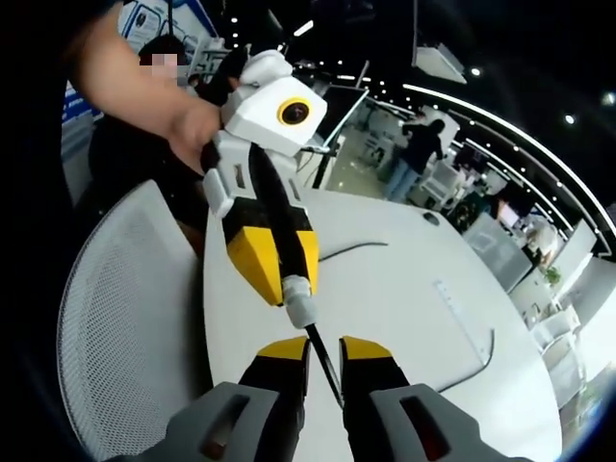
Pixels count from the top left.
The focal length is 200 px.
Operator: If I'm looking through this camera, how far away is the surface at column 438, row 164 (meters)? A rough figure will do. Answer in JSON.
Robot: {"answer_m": 2.46}
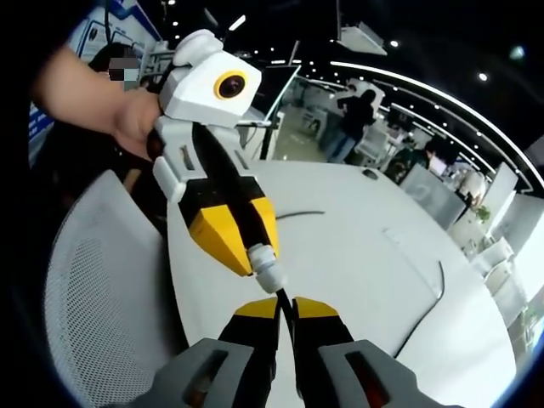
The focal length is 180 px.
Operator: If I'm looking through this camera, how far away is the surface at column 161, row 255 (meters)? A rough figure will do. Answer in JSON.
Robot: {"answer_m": 0.29}
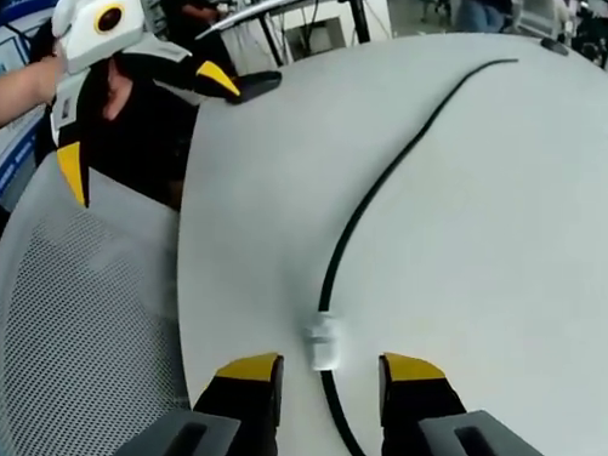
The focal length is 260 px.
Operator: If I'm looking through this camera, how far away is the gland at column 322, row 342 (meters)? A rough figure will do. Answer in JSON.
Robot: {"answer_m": 0.13}
